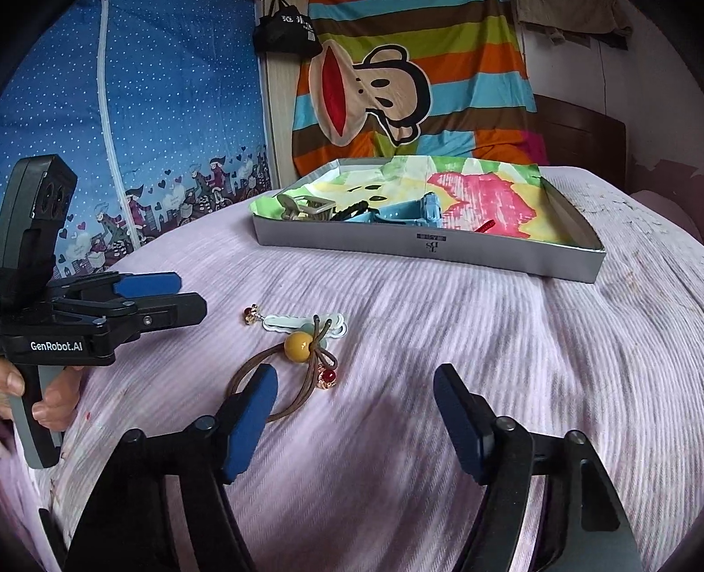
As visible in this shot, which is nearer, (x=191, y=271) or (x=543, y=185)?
(x=191, y=271)

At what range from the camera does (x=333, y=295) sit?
0.193m

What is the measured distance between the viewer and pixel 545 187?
12.29 inches

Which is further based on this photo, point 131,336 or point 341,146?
point 341,146

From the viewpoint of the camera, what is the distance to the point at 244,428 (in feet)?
0.243

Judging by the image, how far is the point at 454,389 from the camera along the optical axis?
0.089m

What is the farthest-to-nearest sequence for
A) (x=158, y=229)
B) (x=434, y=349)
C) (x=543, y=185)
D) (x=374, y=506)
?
1. (x=158, y=229)
2. (x=543, y=185)
3. (x=434, y=349)
4. (x=374, y=506)

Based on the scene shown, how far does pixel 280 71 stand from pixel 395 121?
0.676 metres

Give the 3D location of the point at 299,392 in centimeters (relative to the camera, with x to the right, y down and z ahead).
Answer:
(-2.9, 5.7, 13.8)

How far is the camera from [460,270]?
0.648 ft

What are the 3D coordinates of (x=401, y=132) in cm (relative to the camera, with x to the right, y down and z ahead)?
(25.4, -78.8, 123.0)

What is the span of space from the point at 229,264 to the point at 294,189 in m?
0.159

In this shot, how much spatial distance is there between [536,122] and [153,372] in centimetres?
168.5

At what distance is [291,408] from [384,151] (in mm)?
1319

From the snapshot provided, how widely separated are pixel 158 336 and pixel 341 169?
39.0 cm

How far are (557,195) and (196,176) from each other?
1041mm

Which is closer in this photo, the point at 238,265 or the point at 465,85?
the point at 238,265

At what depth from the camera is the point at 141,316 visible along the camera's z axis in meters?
0.108

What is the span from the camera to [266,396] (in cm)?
9.8

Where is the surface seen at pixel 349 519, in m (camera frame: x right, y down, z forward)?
(-0.001, 0.094, 0.080)

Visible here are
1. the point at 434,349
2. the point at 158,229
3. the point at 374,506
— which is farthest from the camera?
the point at 158,229

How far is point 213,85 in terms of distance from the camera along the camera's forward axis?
2.459 feet

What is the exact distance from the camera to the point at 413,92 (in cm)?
117.7
